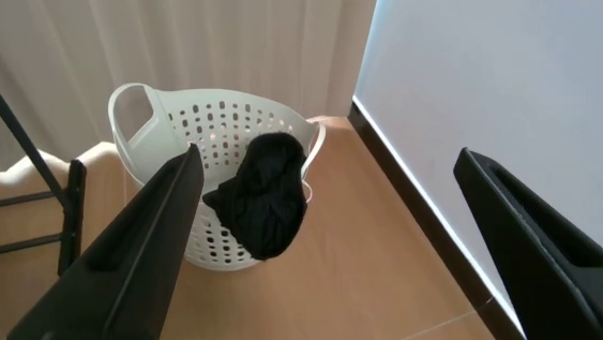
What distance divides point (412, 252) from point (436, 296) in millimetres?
135

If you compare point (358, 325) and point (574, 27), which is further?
point (358, 325)

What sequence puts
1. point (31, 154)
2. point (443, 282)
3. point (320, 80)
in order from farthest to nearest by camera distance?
point (320, 80) → point (443, 282) → point (31, 154)

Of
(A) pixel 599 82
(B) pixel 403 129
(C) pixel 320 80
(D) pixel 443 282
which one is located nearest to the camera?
(A) pixel 599 82

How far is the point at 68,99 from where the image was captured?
1.003 m

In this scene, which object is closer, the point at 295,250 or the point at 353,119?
the point at 295,250

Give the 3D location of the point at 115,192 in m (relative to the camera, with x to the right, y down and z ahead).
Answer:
(-0.565, 0.069, 1.061)

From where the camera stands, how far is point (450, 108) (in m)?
0.873

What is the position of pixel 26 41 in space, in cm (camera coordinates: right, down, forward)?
(-67.1, -31.3, 85.6)

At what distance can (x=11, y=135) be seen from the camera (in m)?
1.020

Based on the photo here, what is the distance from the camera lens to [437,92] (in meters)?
0.908

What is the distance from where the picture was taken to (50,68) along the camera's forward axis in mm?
929

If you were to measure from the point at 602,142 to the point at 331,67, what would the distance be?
0.809 meters

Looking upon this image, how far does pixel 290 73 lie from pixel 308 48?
10.1cm

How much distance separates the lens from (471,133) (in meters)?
0.822

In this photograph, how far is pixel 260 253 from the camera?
61.1cm

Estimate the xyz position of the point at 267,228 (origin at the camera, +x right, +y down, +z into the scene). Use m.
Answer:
(-0.063, 0.109, 0.642)

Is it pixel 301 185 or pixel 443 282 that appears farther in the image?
pixel 443 282

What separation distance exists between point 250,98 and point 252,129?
9.4cm

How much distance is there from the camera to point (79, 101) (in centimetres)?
103.6

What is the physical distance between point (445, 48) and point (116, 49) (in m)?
0.836

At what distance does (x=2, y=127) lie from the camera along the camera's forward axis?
3.249 feet

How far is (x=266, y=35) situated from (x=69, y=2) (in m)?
0.493
